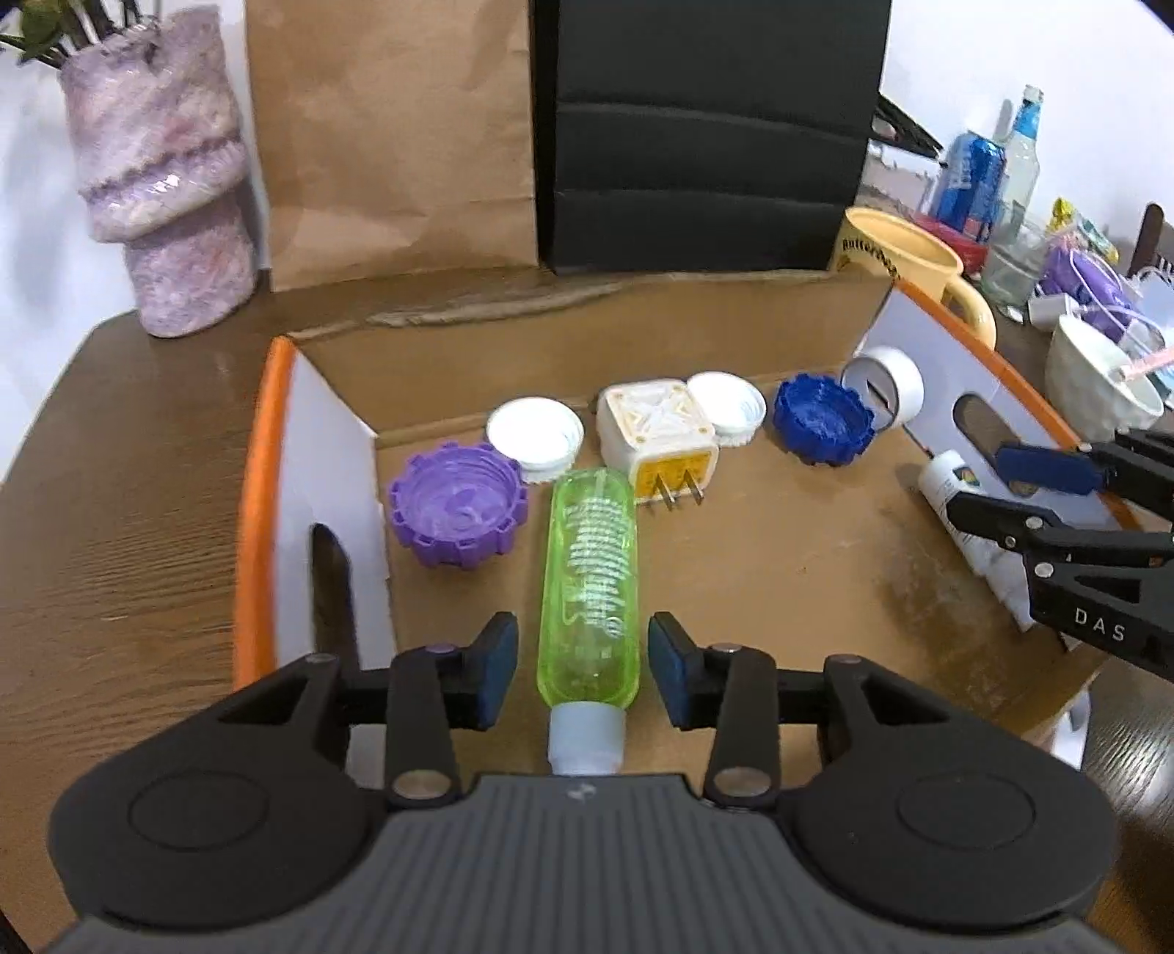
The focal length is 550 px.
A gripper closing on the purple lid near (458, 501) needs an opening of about 5.3 centimetres.
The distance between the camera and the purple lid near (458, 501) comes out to 20.4 centimetres.
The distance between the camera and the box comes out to 21.9 centimetres.
